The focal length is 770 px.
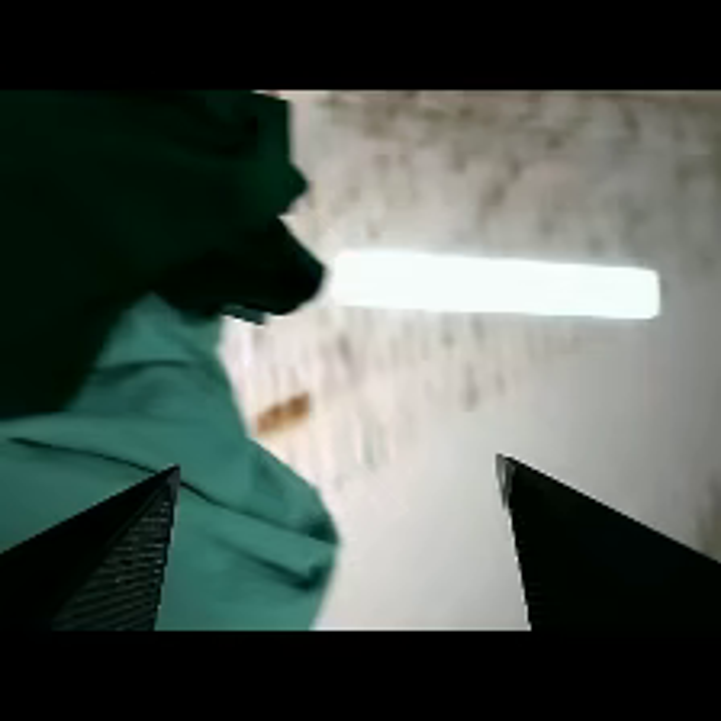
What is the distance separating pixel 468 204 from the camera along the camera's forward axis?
422mm

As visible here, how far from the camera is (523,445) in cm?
42.4

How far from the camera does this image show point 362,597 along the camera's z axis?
0.406 metres

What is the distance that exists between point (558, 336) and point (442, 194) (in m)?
0.101

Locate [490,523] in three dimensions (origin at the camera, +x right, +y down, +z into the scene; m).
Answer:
(0.084, 0.082, 0.420)

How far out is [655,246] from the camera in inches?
17.39

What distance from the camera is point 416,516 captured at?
41.3 cm

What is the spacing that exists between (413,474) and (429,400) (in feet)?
0.133

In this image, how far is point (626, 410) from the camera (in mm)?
436

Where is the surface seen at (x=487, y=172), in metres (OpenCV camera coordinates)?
(0.083, -0.110, 0.425)

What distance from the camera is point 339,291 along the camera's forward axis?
40.8 centimetres

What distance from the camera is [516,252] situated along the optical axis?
426mm

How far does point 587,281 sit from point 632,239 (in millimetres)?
37

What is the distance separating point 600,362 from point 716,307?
8.0cm

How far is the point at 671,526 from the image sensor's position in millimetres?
439

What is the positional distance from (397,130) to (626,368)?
7.25 inches

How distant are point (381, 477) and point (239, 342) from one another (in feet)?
0.338

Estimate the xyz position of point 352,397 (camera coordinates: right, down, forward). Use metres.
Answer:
(0.009, 0.013, 0.408)
